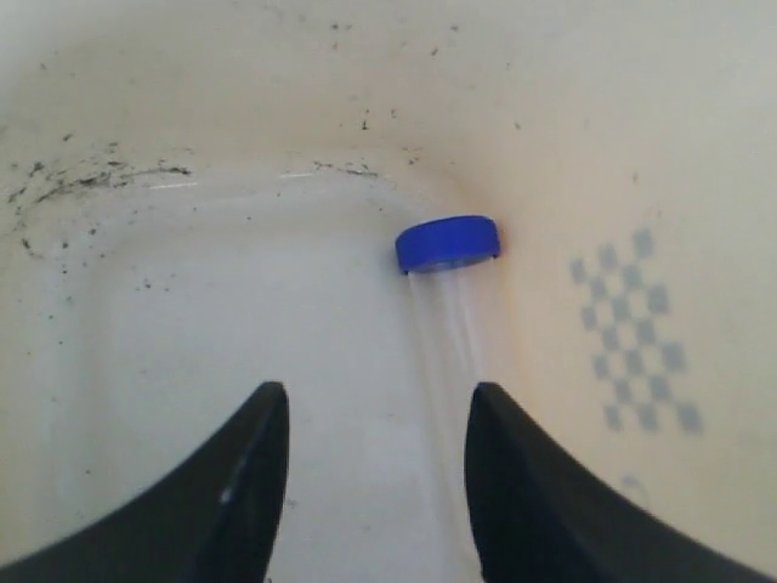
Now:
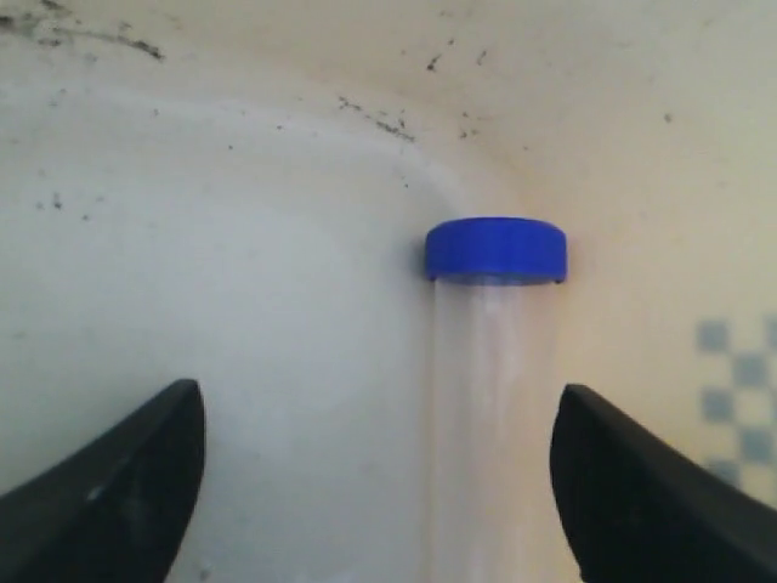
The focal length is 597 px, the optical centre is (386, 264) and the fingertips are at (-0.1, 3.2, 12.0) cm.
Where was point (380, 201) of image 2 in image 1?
[359, 229]
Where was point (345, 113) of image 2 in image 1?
[322, 171]
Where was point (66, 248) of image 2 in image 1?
[162, 311]
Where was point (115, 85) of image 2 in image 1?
[169, 201]
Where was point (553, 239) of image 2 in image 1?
[484, 226]
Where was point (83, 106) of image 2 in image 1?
[149, 218]
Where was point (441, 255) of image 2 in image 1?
[407, 255]
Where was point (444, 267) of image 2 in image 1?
[412, 263]
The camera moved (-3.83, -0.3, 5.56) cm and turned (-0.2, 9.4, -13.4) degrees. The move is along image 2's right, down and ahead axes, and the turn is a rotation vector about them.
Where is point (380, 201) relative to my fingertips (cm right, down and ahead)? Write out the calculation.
Match in image 1: (359, 229)
Lens distortion: small
Without the rotation = (359, 229) rotated by (0.2, -9.4, 13.4) degrees = (269, 209)
Disparity in x = 269 − 380 = -111 px
Pixels from centre = 269 − 386 = -117 px
Depth = (focal length × move right − pixels from centre × move ahead) / disparity = (597 × (-3.83) − (-117) × 5.56) / (-111) = (-2286.51 − (-650.52)) / (-111) = -1635.99 / (-111) = 14.7 cm
Right of the camera = (x − centre x) × depth / focal length = (380 − 386) × 14.7 / 597 = -0.1 cm
Down from the camera = (y − centre y) × depth / focal length = (201 − 264) × 14.7 / 597 = -1.6 cm
From the fingertips = (right, down, depth) − fingertips = (-0.1, -1.6, 14.7) − (-0.1, 3.2, 12.0) = (0.0, -4.8, 2.7) cm
Would the fingertips close on that exact spot? no
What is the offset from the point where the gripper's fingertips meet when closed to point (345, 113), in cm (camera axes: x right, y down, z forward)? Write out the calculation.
Match in image 1: (322, 171)
Lens distortion: small
Without the rotation = (322, 171) rotated by (0.2, -9.4, 13.4) degrees = (246, 142)
Disparity in x = 246 − 345 = -99 px
Pixels from centre = 246 − 386 = -140 px
Depth = (focal length × move right − pixels from centre × move ahead) / disparity = (597 × (-3.83) − (-140) × 5.56) / (-99) = (-2286.51 − (-778.4)) / (-99) = -1508.11 / (-99) = 15.2 cm
Right of the camera = (x − centre x) × depth / focal length = (345 − 386) × 15.2 / 597 = -1.0 cm
Down from the camera = (y − centre y) × depth / focal length = (113 − 264) × 15.2 / 597 = -3.8 cm
From the fingertips = (right, down, depth) − fingertips = (-1.0, -3.8, 15.2) − (-0.1, 3.2, 12.0) = (-0.9, -7.0, 3.2) cm
Would the fingertips close on that exact spot? no
